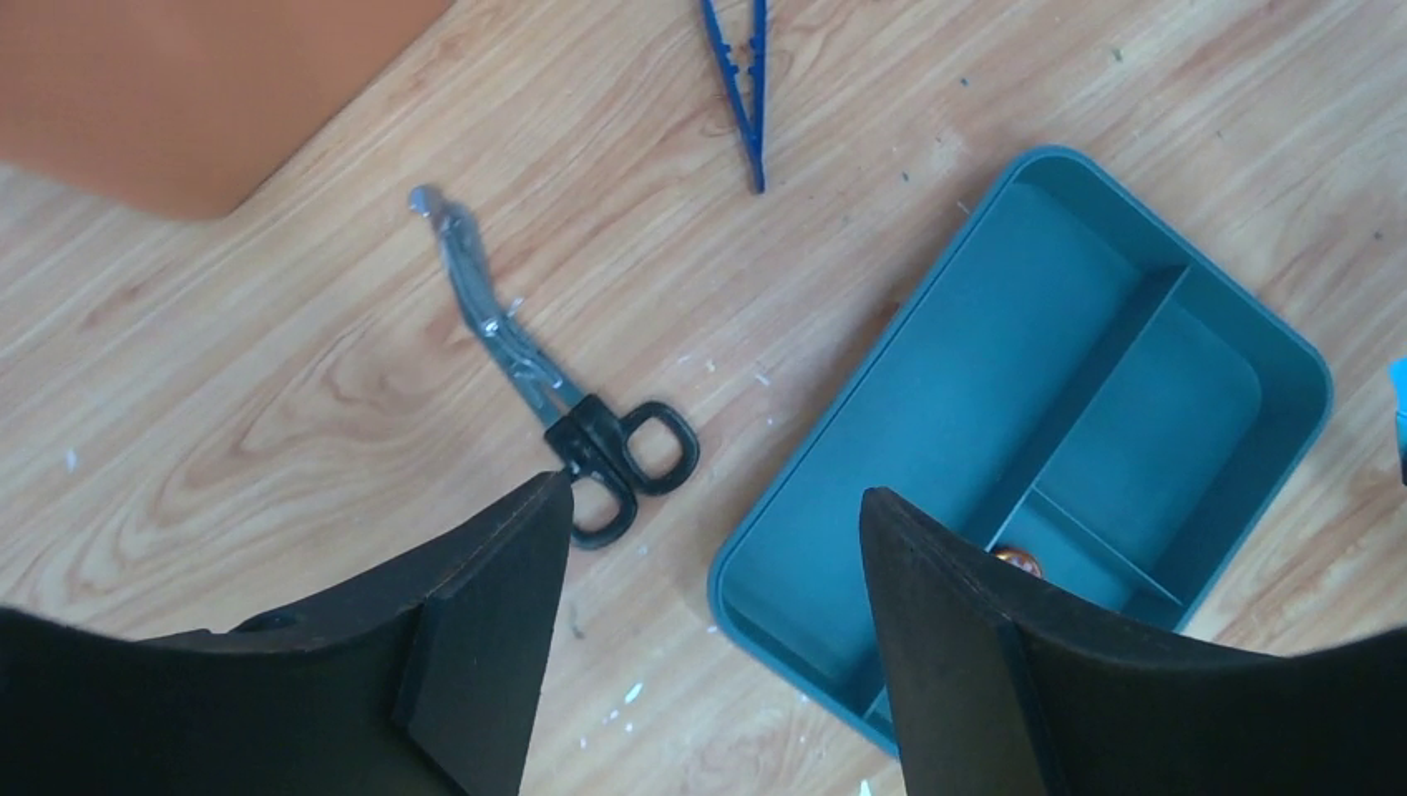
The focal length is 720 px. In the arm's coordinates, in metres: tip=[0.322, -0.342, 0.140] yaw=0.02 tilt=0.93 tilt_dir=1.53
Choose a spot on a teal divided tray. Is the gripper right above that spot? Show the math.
Teal divided tray: pixel (1082, 402)
Going straight down, the gripper lands at: (691, 471)
Offset right in the image ~ 0.149 m
Offset up in the image ~ 0.029 m
Image right, in the arm's axes = (cos(yaw), sin(yaw)) = (cos(0.02), sin(0.02)) = (1.000, 0.020)
Image up, in the arm's axes = (-sin(yaw), cos(yaw)) = (-0.020, 1.000)
Move = offset right * image right + offset up * image up = 0.149 * (1.000, 0.020) + 0.029 * (-0.020, 1.000) = (0.148, 0.032) m
Goal = tip + move = (0.322, -0.342) + (0.148, 0.032) = (0.470, -0.310) m
Distance to move = sqrt(0.148**2 + 0.032**2) = 0.151 m
Lined up (within 0.02 m)? 0.151 >= 0.02, so no
